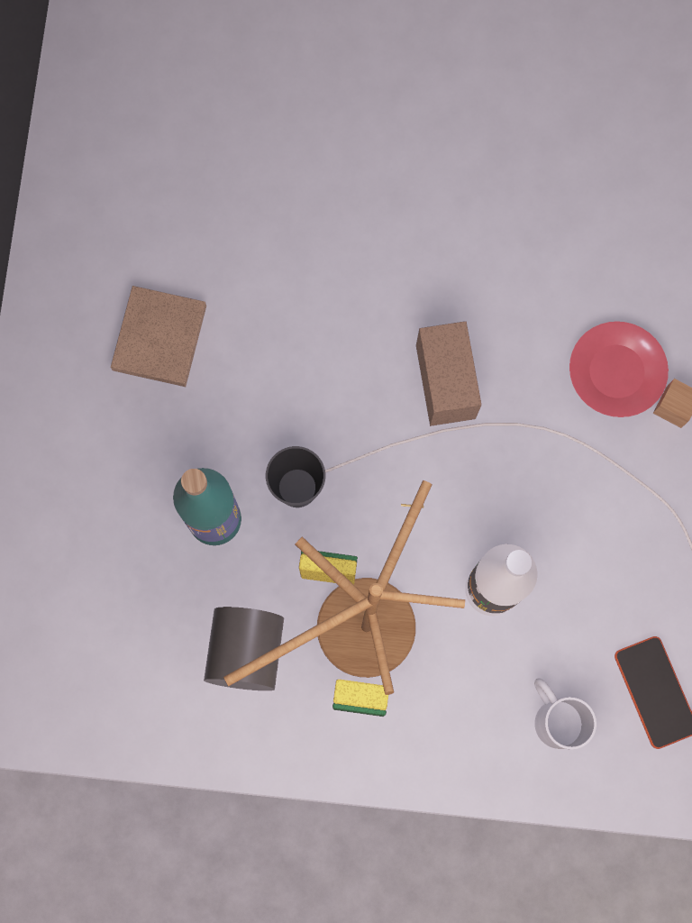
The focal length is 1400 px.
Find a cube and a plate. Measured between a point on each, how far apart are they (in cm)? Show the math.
Cube: at (676, 404), depth ≈ 198.6 cm
Plate: at (618, 369), depth ≈ 203.8 cm
Difference in the image plane ≈ 8.9 cm
Depth difference = 203.8 - 198.6 = 5.2 cm
Total distance = sqrt(difference in the image plane^2 + depth difference^2) = sqrt(8.9^2 + 5.2^2) = 10.3 cm
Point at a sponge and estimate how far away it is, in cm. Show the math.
Position in the image: (359, 698)
Edges: (335, 694), (386, 701)
Span in pixels = sqrt((386 - 335)^2 + (701 - 694)^2) = 51 px
True span ≈ 6.2 cm
Depth = focal length * true span / span in pixels = 1400 * 6.2 / 51 = 170.2 cm
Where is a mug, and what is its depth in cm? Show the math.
Position in the image: (563, 719)
Edges: (537, 713), (593, 713)
Span in pixels = 593 - 537 = 56 px
True span ≈ 7.5 cm
Depth = focal length * true span / span in pixels = 1400 * 7.5 / 56 = 187.5 cm
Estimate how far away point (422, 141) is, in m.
2.11
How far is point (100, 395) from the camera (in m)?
2.03
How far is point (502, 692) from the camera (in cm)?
195.1
